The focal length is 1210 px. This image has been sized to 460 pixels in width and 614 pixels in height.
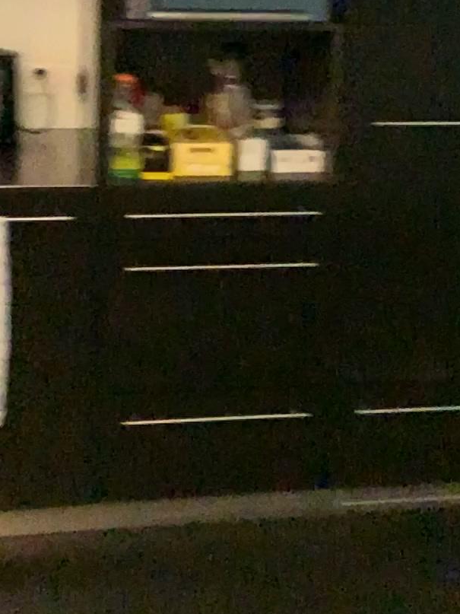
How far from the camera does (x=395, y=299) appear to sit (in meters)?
2.96

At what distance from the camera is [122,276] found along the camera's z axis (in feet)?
9.20

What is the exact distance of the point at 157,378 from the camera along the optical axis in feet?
9.56

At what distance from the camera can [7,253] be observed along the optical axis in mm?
2728

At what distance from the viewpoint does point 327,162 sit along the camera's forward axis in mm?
2816

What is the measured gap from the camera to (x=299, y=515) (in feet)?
10.2

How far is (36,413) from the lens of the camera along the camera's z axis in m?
2.88

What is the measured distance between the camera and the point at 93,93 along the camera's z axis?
8.82ft
